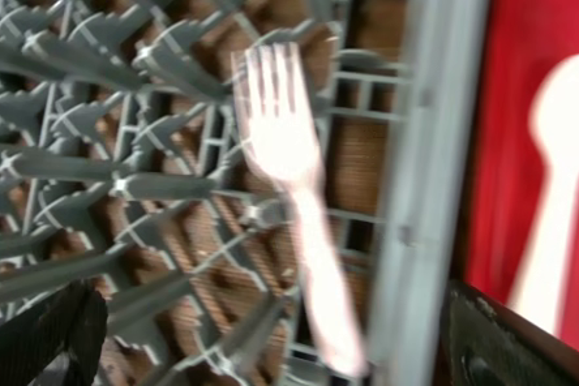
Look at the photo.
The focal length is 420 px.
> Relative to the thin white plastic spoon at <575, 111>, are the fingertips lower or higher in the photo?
lower
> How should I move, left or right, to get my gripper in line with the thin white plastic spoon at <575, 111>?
right
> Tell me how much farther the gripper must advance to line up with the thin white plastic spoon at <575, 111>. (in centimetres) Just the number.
11.7
